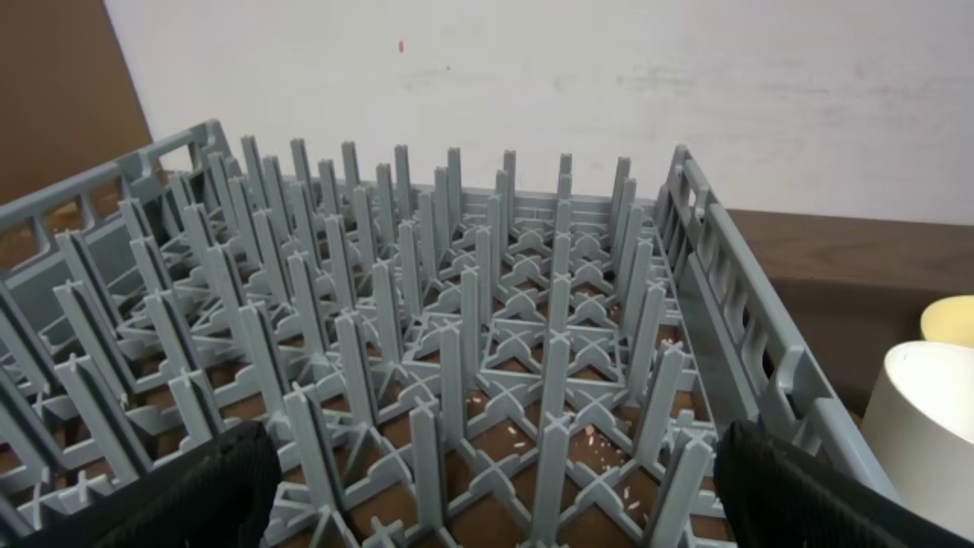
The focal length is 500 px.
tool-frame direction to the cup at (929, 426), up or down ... down
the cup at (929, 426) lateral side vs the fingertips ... right
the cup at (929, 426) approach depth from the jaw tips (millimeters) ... 84
